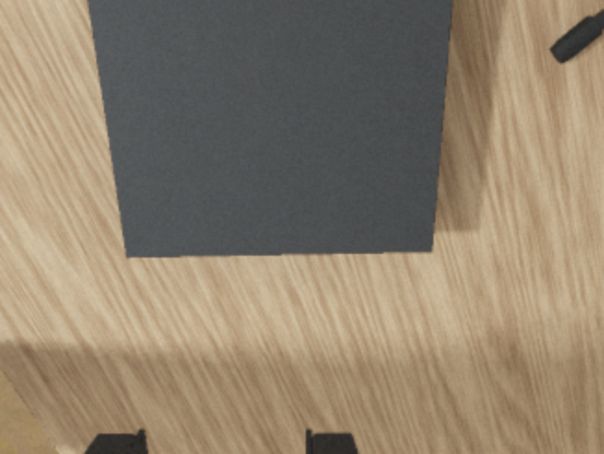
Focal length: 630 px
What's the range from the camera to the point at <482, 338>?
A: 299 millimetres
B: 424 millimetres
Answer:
B: 424 millimetres
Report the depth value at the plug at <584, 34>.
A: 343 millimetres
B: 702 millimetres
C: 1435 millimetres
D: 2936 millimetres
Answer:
A: 343 millimetres
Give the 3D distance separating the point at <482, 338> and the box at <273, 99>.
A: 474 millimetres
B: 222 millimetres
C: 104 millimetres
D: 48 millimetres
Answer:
B: 222 millimetres
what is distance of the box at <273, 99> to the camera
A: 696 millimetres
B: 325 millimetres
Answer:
B: 325 millimetres
